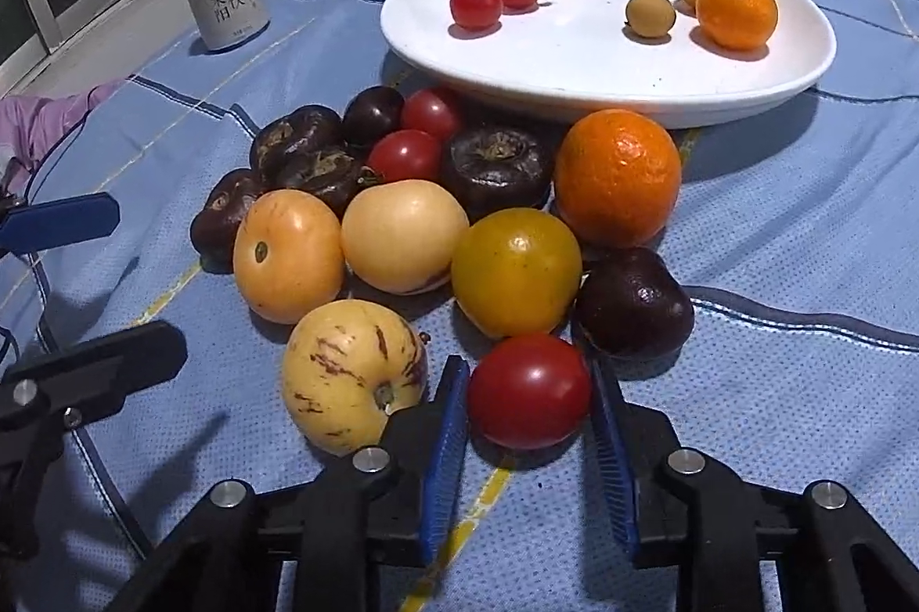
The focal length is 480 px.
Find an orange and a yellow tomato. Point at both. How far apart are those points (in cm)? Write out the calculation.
Orange: pixel (616, 169), depth ≈ 14.0 cm
Yellow tomato: pixel (517, 268), depth ≈ 12.5 cm
Gap across the image ≈ 4.0 cm
Depth gap = 14.0 - 12.5 = 1.5 cm
Total distance = √(gap across the image² + depth gap²) = √(4.0² + 1.5²) = 4.3 cm
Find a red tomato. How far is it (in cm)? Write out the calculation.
Position in the image: (529, 391)
Edges: (529, 334), (529, 449)
Size in the image = 449 - 334 = 115 px
Physical size ≈ 2.8 cm
Distance = focal length × physical size / size in the image = 480 × 2.8 / 115 = 11.7 cm
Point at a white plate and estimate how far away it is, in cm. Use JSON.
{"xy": [564, 59], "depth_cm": 23.7}
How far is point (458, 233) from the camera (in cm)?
14.2
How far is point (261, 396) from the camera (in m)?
0.134
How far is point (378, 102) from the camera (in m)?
0.199
